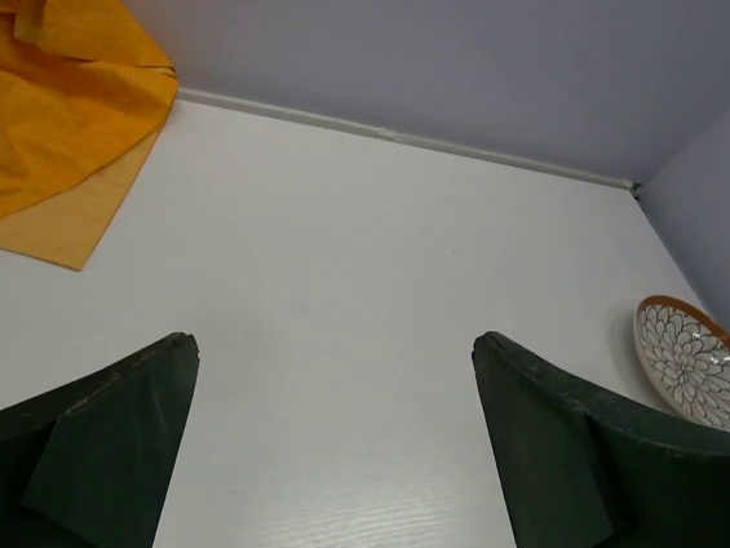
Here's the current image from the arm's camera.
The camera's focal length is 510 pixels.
Could you estimate how far the spot at pixel (380, 221) is from the camera? Answer in millimeters. No need to be exact. Leave out the unit.
Answer:
610
camera to the spot at pixel (635, 93) distance pls
Answer in millimeters. No need to be exact. Leave out the unit.
Answer:
785
depth of the spot at pixel (220, 43)
Answer in millimeters. No need to be exact. Leave out the unit.
Answer:
601
Tell me the distance between the spot at pixel (220, 43) and the spot at pixel (390, 226). Answer in millimeters. No need to be exact. Leave out the unit.
Answer:
298
Which is at a greater distance from the camera, the spot at pixel (443, 406) or the spot at pixel (390, 226)?
Answer:
spot at pixel (390, 226)
please estimate depth for the spot at pixel (337, 416)
Answer in millimeters. No need to be exact. Leave out the unit.
Answer:
436
Estimate the distance between the camera and the spot at pixel (80, 146). Answer in millimeters. No need to be exact. Leave out the unit.
Answer:
494
Determine the distance from the spot at pixel (443, 406) to the spot at pixel (635, 93). Answer in millimeters. No need to be exact. Leave out the unit.
Answer:
608
